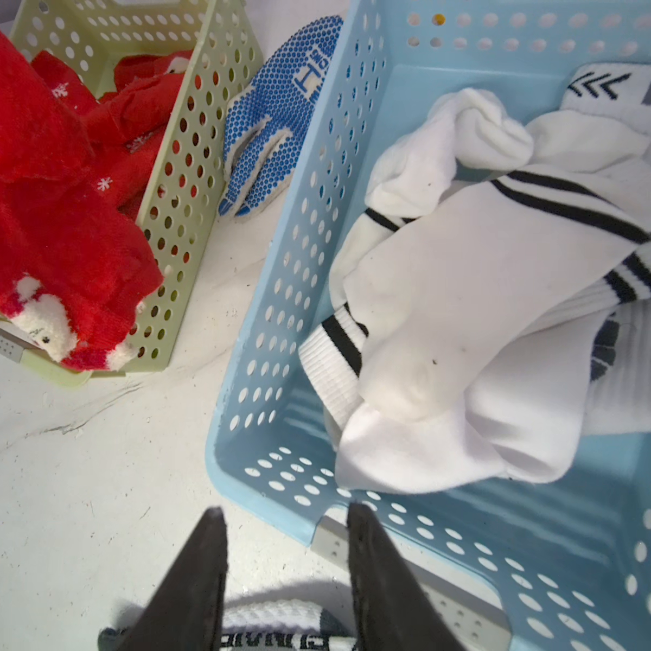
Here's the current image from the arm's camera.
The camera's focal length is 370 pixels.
**Question:** How big is the white sock seen at (x=454, y=286) along its longest side?
**Answer:** Taking its longest dimension, the white sock seen at (x=454, y=286) measures about 6.3 inches.

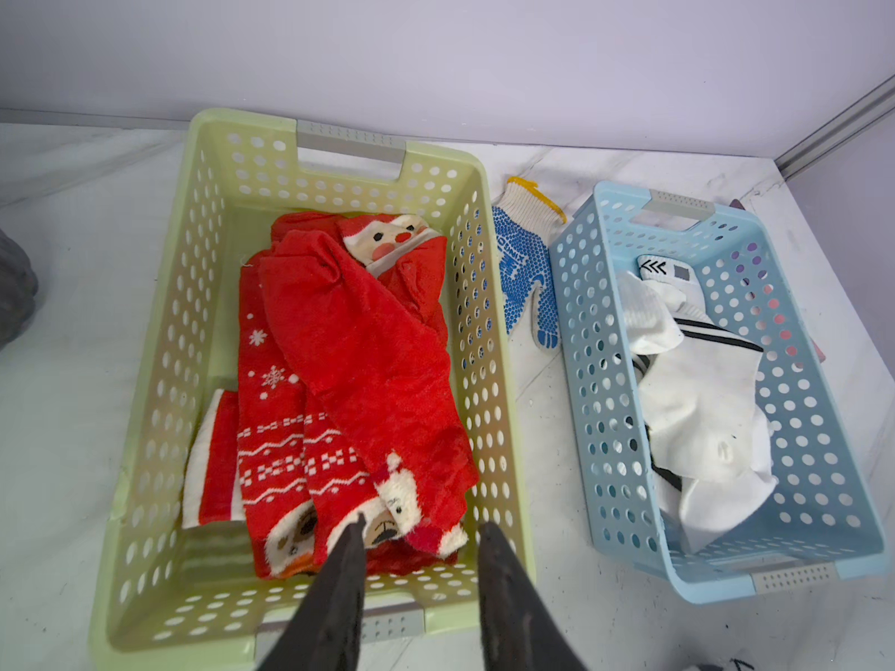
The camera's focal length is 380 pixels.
**Question:** How big is the small red Santa sock seen at (x=370, y=359) along its longest side?
**Answer:** Taking its longest dimension, the small red Santa sock seen at (x=370, y=359) measures about 7.2 inches.

